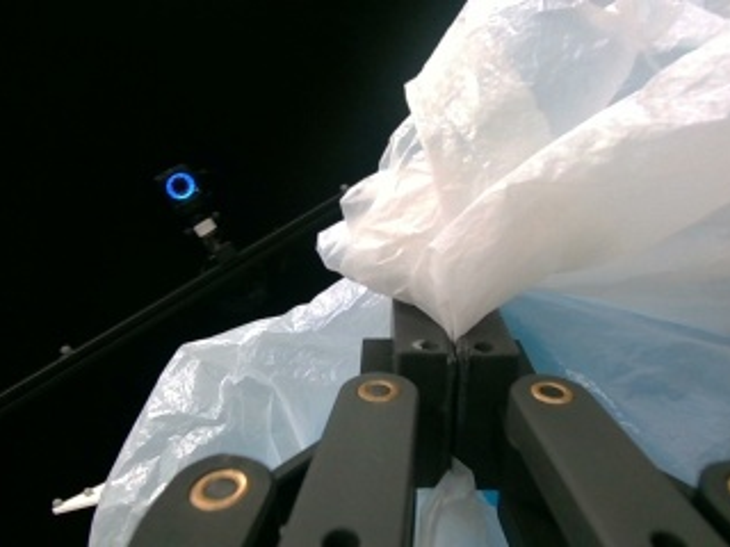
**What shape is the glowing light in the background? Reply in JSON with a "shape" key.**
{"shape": "ring"}

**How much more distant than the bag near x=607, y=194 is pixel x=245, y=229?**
Pixel x=245, y=229 is farther by 40.8 inches.

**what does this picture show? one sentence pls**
A dark robot gripper pinching crinkled, translucent white plastic against a nearly black background.

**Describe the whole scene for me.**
A dark gripper with brass-colored rings at its joints has its jaws closed on thin, translucent white plastic that looks like a bag. The plastic billows out around the jaws, with a bluish tint in places. The background is almost black, apart from a dark bar running diagonally and a small device with a glowing blue ring.

